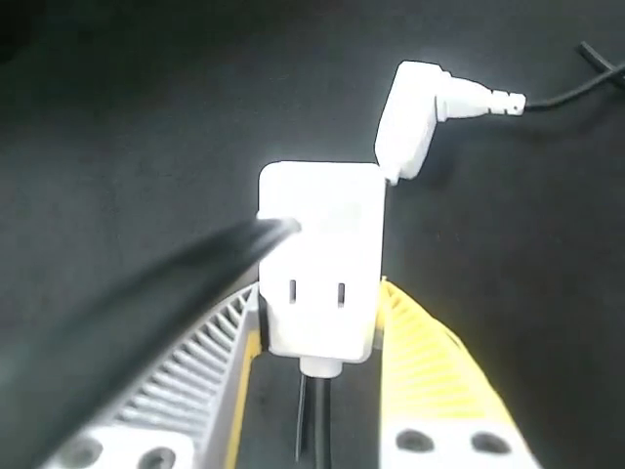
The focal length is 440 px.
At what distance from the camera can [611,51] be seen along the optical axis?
227 millimetres

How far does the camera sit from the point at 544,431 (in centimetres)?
17.2

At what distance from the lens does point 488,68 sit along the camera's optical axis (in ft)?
0.780

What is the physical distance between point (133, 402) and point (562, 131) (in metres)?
0.222

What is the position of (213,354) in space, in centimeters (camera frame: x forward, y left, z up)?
(9.7, 1.9, -2.7)

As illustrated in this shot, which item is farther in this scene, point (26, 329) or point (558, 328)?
point (26, 329)

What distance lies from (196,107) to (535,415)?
23.2 centimetres

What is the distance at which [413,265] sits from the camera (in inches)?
8.12

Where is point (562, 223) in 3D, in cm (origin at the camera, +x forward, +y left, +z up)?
(20.1, -11.7, 0.3)

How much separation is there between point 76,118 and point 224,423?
0.856ft

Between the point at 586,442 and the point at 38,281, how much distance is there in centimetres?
26.8

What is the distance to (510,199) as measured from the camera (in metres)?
0.209

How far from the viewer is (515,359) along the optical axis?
18.4 cm

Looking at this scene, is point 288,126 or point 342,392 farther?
point 288,126

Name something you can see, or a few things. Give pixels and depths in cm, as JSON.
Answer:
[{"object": "outlet socket", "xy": [322, 245], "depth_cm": 11.9}, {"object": "angled plug", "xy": [409, 117], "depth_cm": 20.7}]

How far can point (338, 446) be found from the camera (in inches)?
7.25

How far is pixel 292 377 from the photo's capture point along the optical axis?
0.198m

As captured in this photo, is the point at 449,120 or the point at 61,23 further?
the point at 61,23
